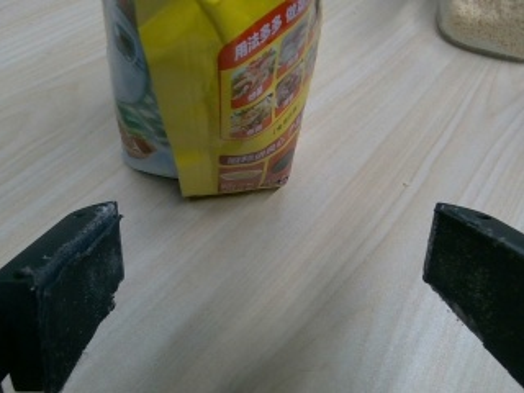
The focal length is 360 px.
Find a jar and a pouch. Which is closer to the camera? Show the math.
Jar: pixel (510, 25), depth ≈ 21.3 cm
Pouch: pixel (223, 90), depth ≈ 9.1 cm
Comparison: 9.1 < 21.3
Closer to the camera: pouch
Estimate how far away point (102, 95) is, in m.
0.19
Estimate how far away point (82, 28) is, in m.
0.22
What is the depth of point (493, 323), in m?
0.07
